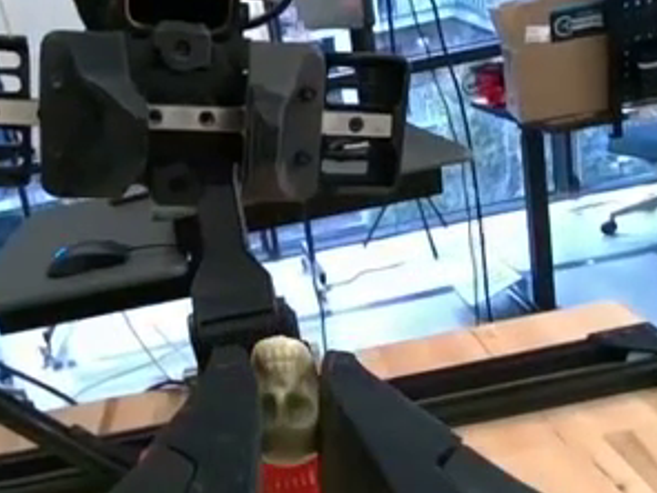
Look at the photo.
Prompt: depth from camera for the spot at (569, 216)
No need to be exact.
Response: Maybe 364cm.

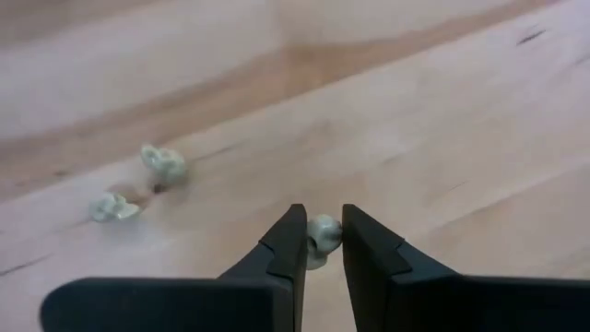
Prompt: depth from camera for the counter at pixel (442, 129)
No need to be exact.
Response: Maybe 15cm.

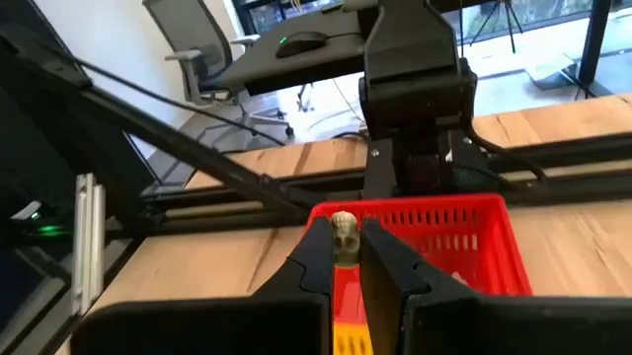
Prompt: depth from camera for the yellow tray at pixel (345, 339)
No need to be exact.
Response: Maybe 19cm.

